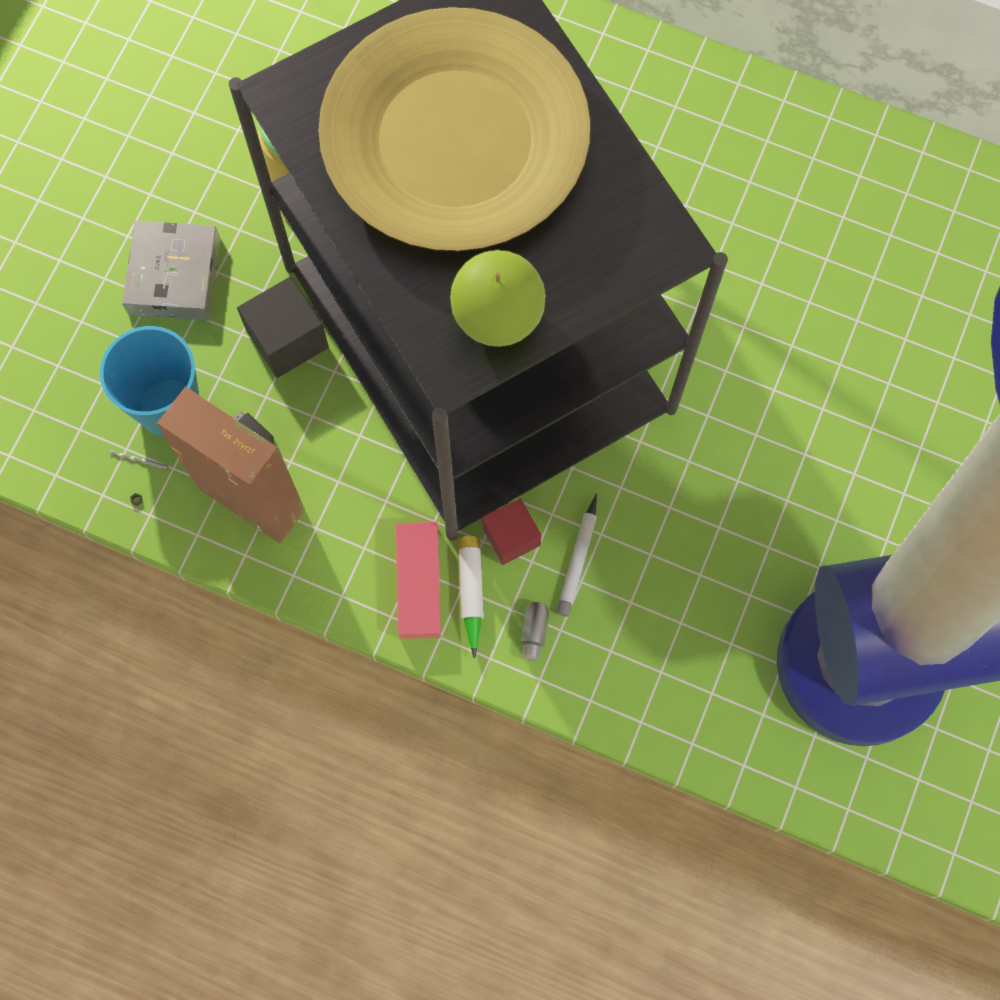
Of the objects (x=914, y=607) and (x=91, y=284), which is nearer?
(x=914, y=607)

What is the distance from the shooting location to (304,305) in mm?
1370

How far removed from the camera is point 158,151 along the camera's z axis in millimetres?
1473

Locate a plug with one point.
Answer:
[534, 630]

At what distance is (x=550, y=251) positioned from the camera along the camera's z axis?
1.10 metres

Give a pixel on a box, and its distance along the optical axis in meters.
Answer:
[171,270], 1.410 meters

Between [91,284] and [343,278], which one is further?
[91,284]

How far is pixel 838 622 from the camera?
1150mm

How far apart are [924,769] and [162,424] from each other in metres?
0.69

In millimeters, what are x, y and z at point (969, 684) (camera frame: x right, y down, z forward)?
(346, 136, 1149)

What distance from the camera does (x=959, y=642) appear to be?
3.485 feet

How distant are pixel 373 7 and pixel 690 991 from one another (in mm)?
1185

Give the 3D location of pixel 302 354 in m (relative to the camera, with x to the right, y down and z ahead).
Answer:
(-0.177, -0.130, 1.396)

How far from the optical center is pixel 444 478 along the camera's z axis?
1.19 metres

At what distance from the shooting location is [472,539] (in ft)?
4.43

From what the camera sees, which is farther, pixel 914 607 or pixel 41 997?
pixel 41 997

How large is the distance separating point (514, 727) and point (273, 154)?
88.9 cm

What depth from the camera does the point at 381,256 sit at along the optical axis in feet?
3.60

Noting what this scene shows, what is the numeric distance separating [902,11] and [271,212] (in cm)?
57.5
